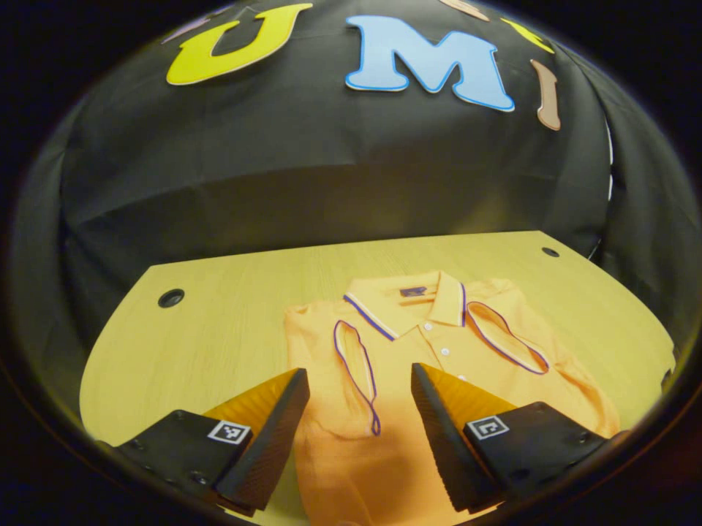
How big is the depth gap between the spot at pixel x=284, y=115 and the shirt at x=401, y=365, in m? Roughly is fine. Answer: 0.12 m
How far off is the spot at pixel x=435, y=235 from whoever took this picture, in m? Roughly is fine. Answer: 0.51 m
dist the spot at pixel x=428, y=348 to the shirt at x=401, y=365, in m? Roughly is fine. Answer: 0.04 m
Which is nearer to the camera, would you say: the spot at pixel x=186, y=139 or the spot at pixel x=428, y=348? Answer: the spot at pixel x=428, y=348
